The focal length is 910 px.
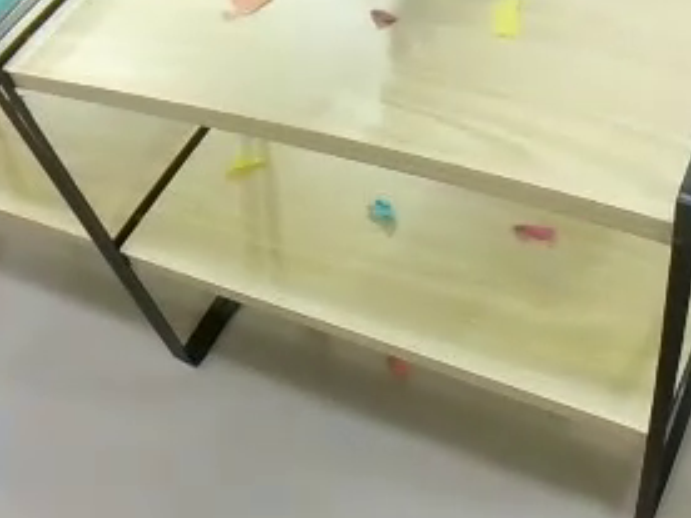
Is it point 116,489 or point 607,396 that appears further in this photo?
point 116,489

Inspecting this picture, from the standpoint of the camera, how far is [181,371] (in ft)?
2.534

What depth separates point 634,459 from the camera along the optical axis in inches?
25.00

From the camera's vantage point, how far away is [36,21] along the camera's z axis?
532mm

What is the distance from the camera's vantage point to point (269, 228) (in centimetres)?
63.4

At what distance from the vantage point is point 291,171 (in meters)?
0.665

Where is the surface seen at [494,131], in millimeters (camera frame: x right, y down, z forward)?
(66, -57, 397)

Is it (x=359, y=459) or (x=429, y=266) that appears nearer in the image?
(x=429, y=266)

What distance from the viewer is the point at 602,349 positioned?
521 millimetres

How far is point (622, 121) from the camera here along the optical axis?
38.6 cm

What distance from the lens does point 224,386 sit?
753 mm

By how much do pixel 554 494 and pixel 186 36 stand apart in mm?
409

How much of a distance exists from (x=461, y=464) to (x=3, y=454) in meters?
0.408

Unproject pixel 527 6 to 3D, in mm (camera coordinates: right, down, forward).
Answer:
(93, -130, 446)

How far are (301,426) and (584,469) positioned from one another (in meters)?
0.227

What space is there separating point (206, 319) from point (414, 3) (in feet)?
1.346

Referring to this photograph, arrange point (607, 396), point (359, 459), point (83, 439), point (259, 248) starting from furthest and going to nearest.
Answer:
point (83, 439)
point (359, 459)
point (259, 248)
point (607, 396)
